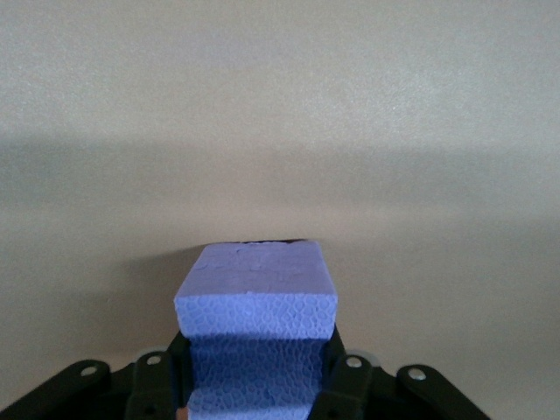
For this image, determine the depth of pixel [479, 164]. 18.9cm
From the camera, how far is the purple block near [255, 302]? 12.2cm
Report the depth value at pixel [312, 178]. 17.7cm
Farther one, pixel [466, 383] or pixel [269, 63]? pixel [466, 383]
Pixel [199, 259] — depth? 15.5cm
